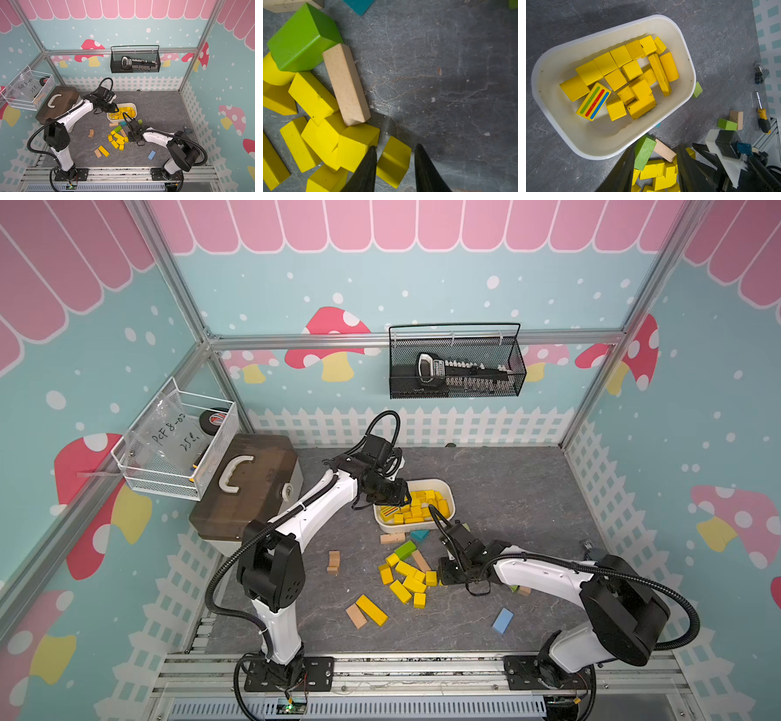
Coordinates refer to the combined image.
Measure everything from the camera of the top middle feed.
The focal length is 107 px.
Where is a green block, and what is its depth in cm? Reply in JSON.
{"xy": [300, 40], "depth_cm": 9.4}
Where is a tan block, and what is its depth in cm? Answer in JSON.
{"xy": [347, 85], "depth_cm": 10.7}
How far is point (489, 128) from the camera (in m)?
0.094
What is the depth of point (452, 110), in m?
0.099
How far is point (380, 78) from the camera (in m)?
0.112
